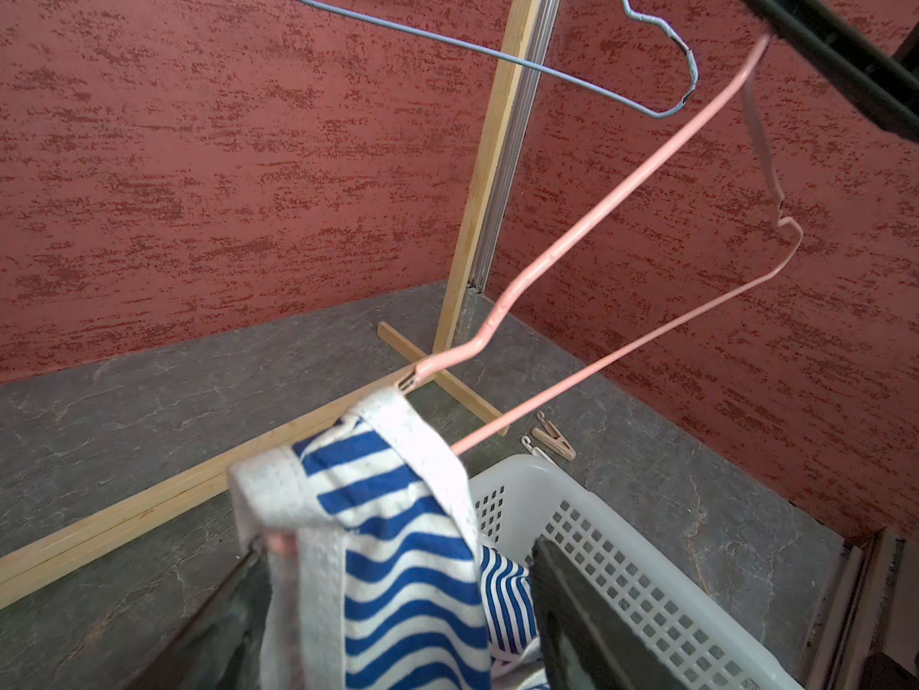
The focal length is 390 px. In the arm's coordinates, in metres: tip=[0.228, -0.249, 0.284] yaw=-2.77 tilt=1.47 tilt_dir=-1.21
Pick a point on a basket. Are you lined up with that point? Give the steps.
Basket: at (530, 501)
Spot straight below the gripper: (402, 561)
Error right in the image ≈ 0.149 m
Error up in the image ≈ 0.174 m
Image right, in the arm's axes = (cos(yaw), sin(yaw)) = (cos(-2.77), sin(-2.77)) = (-0.932, -0.363)
Image up, in the arm's axes = (-sin(yaw), cos(yaw)) = (0.363, -0.932)
Move = error right × image right + error up × image up = 0.149 × (-0.932, -0.363) + 0.174 × (0.363, -0.932) = (-0.076, -0.216) m
New position = tip + move = (0.228, -0.249) + (-0.076, -0.216) = (0.152, -0.465) m
Distance to move = √((-0.076)² + (-0.216)²) = 0.229 m
Lined up (within 0.02 m)? 0.229 ≥ 0.02, so no
